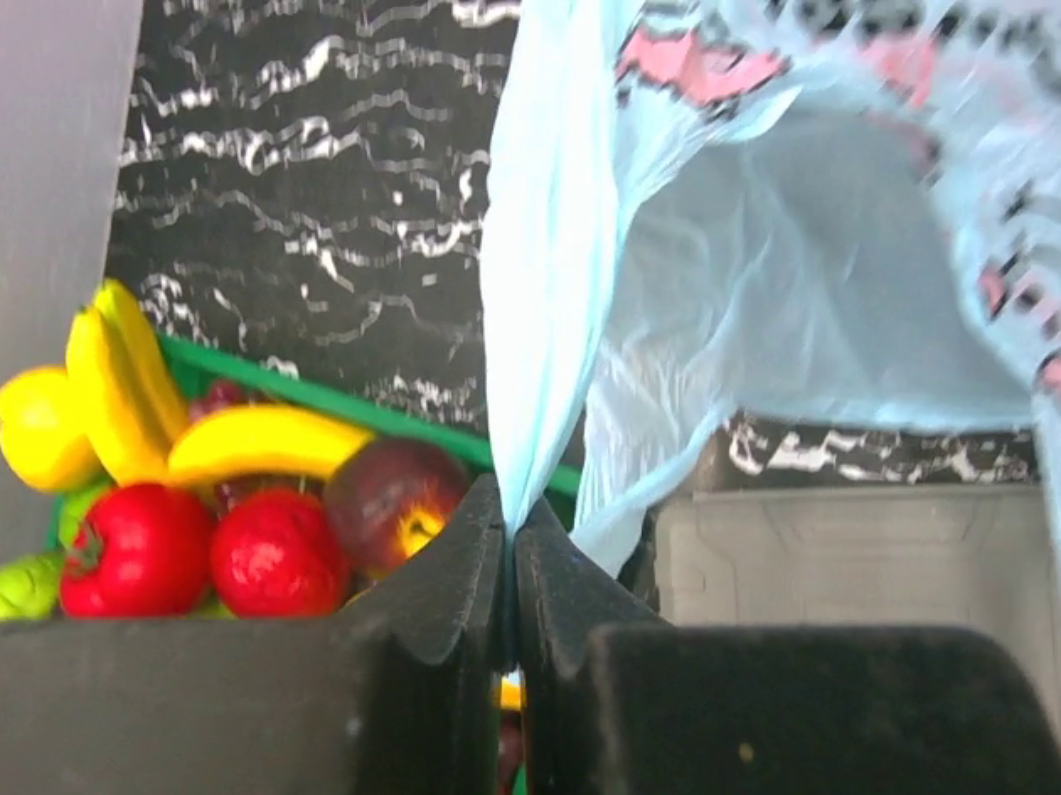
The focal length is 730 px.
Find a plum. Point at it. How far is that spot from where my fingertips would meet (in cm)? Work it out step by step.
Where the fingertips would meet: pixel (507, 498), depth ≈ 14.9 cm
Plum: pixel (396, 489), depth ≈ 33.5 cm
Ahead = object depth − fingertip depth = 33.5 − 14.9 = 18.6 cm
Right of the fingertips ≈ -5.4 cm
Down from the fingertips ≈ 1.8 cm
Straight-line distance = √(ahead² + right² + down²) = √(18.6² + (-5.4)² + 1.8²) = 19.5 cm
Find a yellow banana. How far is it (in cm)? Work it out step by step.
Pixel: (261, 438)
Edge pixels: (267, 405), (271, 472)
Apparent size = √((271 − 267)² + (472 − 405)²) = 67 px
Actual size ≈ 3.7 cm
Depth = focal length × actual size / apparent size = 730 × 3.7 / 67 = 40.3 cm
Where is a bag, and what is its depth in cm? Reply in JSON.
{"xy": [896, 253], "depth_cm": 30.5}
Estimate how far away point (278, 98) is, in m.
0.505
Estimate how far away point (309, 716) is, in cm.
3.1
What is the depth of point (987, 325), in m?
0.238
